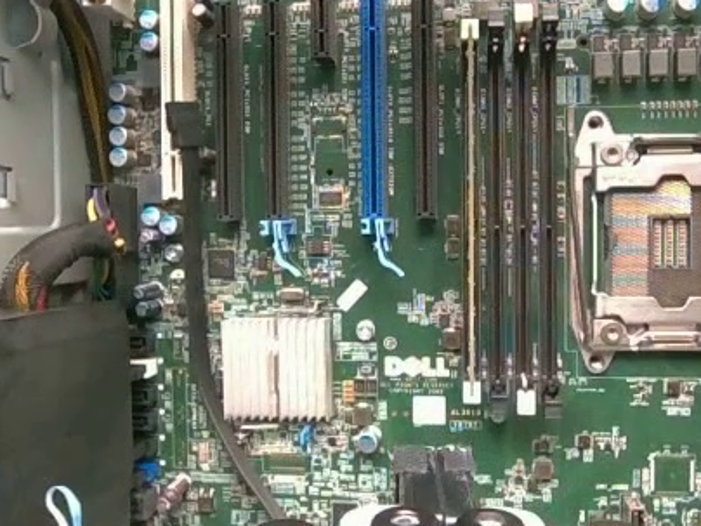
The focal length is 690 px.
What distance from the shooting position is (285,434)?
0.952 ft

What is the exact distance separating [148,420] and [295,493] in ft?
0.230

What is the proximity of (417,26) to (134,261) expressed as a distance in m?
0.152

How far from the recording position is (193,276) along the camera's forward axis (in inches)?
11.36

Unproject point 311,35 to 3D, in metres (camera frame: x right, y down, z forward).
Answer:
(-0.016, -0.092, 0.275)

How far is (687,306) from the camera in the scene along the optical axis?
255mm

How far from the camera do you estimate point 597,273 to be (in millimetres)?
263

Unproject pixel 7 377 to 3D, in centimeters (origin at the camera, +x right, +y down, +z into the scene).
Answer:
(-10.1, 3.4, 20.7)

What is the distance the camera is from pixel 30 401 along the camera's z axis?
0.216 meters

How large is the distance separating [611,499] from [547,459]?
3.0cm

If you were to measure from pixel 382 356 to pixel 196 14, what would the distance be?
15.9cm

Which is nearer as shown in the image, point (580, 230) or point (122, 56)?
point (580, 230)

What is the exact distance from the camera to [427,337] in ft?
0.917

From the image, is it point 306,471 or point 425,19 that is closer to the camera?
point 425,19

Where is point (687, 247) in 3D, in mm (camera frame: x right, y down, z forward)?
(131, -6, 258)

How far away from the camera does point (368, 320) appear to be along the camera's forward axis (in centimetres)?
28.3

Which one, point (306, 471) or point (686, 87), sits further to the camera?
point (306, 471)

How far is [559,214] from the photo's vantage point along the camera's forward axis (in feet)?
0.878

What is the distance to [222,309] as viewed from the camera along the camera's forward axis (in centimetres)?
29.4

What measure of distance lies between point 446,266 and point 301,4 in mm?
124

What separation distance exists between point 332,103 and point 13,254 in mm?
133
